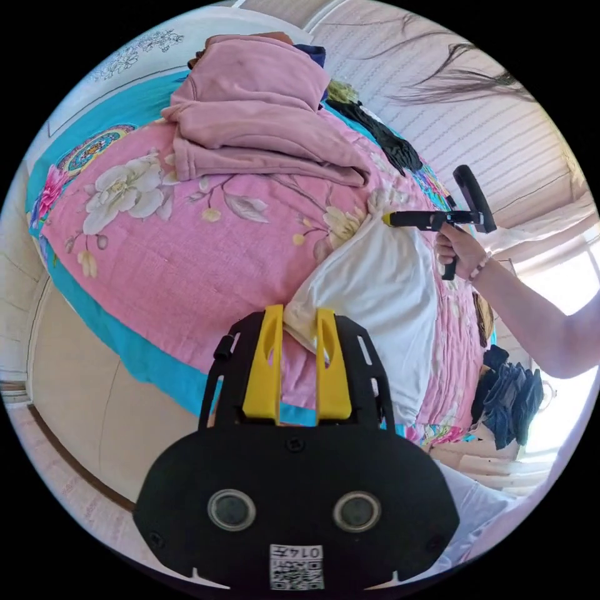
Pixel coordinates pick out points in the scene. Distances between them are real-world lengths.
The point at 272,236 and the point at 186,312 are 153 mm apart.
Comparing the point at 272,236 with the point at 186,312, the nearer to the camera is the point at 186,312.
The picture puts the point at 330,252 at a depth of 275 mm.
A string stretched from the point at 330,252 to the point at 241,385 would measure 250 mm.
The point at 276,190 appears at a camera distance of 251 mm.
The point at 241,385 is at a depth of 68 mm.
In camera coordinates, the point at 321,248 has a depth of 270 mm.
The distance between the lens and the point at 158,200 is 163 mm.
